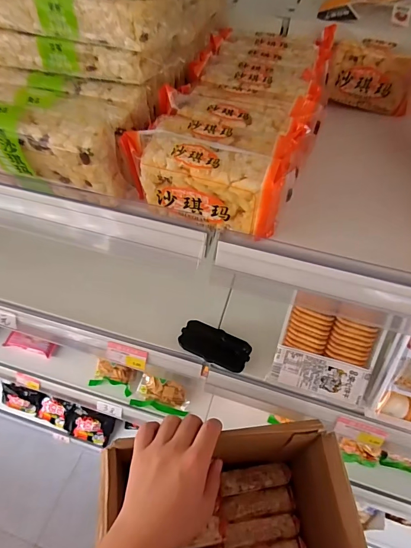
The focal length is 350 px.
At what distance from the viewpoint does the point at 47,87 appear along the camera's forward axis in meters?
0.314

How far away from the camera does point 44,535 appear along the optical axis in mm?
1279

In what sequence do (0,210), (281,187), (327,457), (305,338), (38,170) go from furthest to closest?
(305,338)
(327,457)
(0,210)
(38,170)
(281,187)

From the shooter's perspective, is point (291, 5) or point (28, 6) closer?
point (28, 6)

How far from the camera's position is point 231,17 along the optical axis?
0.424 meters

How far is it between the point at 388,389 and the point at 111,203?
0.423 m

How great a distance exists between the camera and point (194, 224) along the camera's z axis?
32.2 centimetres

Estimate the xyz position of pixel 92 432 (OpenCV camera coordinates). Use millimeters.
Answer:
(-404, 564, 1254)

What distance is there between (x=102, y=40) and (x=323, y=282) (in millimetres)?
282

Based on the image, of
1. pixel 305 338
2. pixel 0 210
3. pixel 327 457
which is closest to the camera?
pixel 0 210

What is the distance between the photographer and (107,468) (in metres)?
0.416

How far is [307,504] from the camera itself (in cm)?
49.4

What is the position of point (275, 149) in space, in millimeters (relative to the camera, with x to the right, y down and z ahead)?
(56, -100, 282)

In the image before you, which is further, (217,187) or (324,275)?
(324,275)

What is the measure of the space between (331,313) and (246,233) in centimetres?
25.2

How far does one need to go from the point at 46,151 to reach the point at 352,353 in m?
0.447

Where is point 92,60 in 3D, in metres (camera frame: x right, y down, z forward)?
(-0.097, -0.183, 0.302)

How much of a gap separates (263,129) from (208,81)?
94mm

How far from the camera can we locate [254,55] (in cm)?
39.1

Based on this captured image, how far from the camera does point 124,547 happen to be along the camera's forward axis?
0.328 metres

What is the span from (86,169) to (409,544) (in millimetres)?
1476

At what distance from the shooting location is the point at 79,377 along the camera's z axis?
93.2cm

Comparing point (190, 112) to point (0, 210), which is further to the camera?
point (0, 210)
